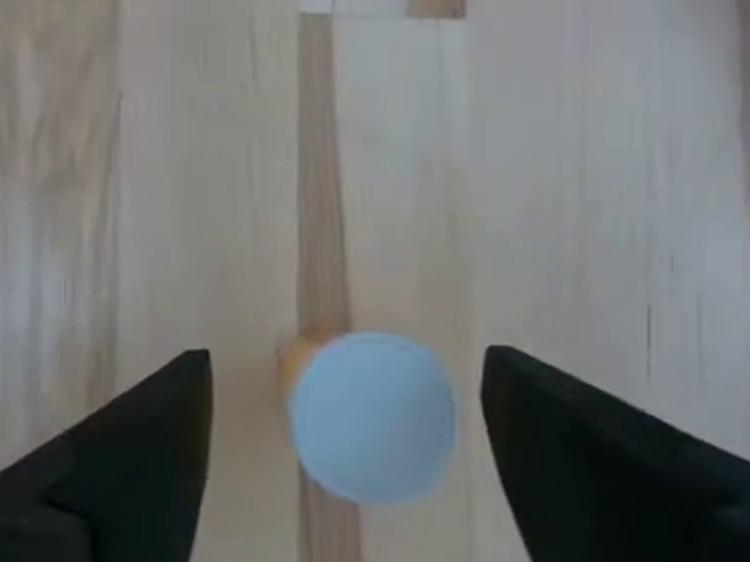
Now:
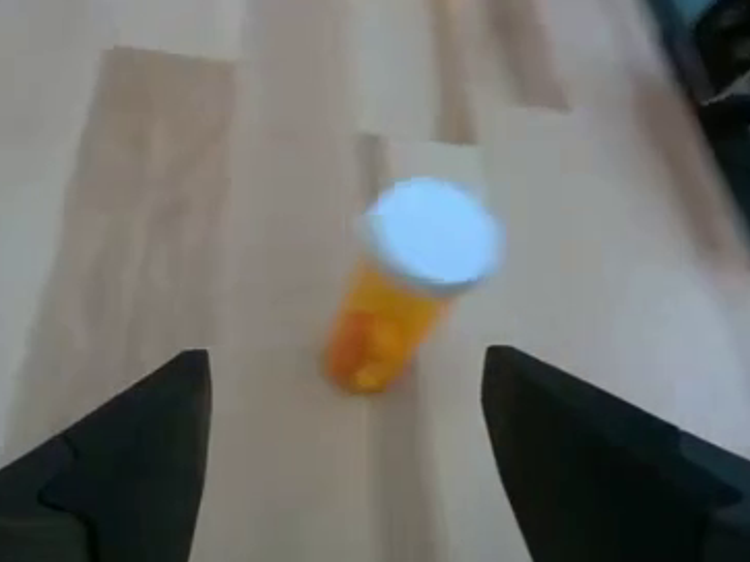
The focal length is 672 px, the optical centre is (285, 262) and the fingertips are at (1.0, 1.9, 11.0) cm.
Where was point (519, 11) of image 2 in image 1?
out of view
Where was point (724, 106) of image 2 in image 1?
out of view
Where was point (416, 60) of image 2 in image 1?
out of view
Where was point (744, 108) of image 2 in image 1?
out of view
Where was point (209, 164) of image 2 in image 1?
[98, 85]
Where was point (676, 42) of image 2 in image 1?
out of view
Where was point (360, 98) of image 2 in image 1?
out of view
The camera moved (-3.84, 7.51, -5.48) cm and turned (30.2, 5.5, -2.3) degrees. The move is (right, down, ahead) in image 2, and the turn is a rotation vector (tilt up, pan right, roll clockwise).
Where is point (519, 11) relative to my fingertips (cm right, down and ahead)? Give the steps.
Match in image 1: out of view, so can't triangulate
Depth ≈ 29.3 cm
Right of the camera = (x - centre x) * depth / focal length = (519 - 285) * 29.3 / 672 = 10.2 cm
Down from the camera = (y - centre y) * depth / focal length = (11 - 262) * 29.3 / 672 = -10.9 cm
From the fingertips = (right, down, depth) - fingertips = (10.2, -10.9, 29.3) - (1.0, 1.9, 11.0) = (9.2, -12.8, 18.3) cm
Between the fingers? no
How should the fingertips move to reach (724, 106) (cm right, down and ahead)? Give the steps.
Match in image 1: out of view, so can't triangulate
Depth ≈ 25.6 cm
Right of the camera ≈ 16.9 cm
Down from the camera ≈ -6.0 cm
From the fingertips = (right, down, depth) - fingertips = (16.9, -6.0, 25.6) - (1.0, 1.9, 11.0) = (15.9, -7.9, 14.6) cm
Between the fingers? no
